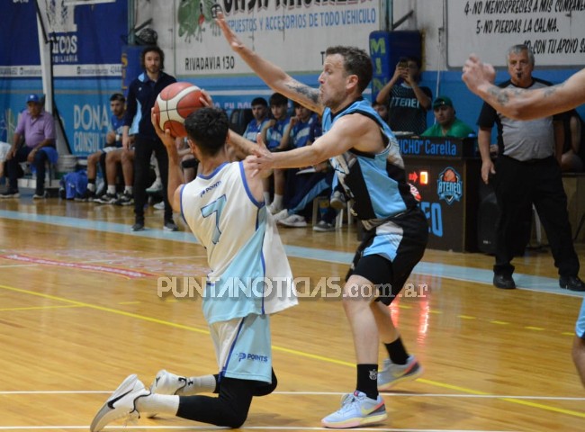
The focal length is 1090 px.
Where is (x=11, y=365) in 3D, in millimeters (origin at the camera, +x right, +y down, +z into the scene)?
(-1752, 933, 6820)

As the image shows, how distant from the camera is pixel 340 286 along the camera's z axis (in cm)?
1025

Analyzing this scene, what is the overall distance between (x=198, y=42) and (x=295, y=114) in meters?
3.70

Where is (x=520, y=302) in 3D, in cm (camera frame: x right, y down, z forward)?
(195, 74, 935)

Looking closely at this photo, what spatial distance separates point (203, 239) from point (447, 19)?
9.85 meters

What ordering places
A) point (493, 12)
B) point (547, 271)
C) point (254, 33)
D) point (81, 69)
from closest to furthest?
point (547, 271), point (493, 12), point (254, 33), point (81, 69)

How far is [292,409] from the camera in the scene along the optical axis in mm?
5820

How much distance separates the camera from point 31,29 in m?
22.5

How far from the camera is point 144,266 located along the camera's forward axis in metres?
11.3

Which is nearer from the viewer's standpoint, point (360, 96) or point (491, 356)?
point (360, 96)

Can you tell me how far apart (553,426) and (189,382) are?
1.86 m

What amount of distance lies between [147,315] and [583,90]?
5246 millimetres

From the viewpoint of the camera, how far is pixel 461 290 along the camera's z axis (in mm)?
10008

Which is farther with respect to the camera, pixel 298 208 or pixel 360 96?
pixel 298 208

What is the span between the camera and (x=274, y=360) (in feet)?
23.2

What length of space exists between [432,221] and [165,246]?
3172 millimetres

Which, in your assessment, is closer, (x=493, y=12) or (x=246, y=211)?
(x=246, y=211)

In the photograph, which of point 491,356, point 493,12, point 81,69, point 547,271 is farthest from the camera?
point 81,69

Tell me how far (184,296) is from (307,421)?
4263mm

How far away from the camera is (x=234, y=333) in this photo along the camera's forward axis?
5.38 m

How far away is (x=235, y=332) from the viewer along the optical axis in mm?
5379

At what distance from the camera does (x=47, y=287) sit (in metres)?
10.0

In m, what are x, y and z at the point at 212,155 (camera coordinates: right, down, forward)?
(-0.40, -0.30, 5.47)
